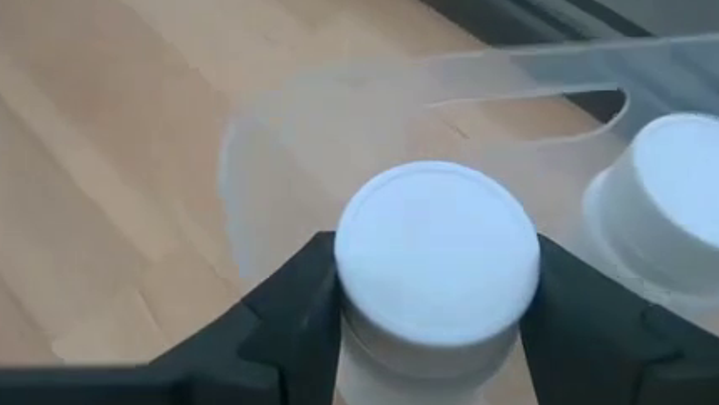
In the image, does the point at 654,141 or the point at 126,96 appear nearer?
the point at 654,141

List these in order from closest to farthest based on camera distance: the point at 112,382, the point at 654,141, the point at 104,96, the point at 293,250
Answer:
the point at 112,382
the point at 654,141
the point at 293,250
the point at 104,96

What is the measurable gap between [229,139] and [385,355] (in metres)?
0.126

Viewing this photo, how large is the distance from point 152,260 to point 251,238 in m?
0.031

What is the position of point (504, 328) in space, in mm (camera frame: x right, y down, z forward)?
(23, 20, 86)

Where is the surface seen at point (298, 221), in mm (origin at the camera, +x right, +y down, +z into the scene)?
(-20, 6, 182)

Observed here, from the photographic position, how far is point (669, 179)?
10.4 centimetres

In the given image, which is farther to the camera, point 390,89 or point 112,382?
point 390,89

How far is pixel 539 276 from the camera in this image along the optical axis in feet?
0.288

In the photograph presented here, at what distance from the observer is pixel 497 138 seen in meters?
0.205

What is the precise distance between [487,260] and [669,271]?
0.142ft

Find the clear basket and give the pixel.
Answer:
(345, 96)

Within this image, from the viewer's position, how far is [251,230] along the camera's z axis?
0.588ft

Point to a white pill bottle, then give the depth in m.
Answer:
[438, 265], 0.091 m

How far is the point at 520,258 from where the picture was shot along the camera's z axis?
9.1cm

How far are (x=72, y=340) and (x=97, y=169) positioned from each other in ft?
0.192

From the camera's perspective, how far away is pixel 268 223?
0.593ft

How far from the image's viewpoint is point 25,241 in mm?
171

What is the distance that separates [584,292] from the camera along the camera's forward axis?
7.7 cm
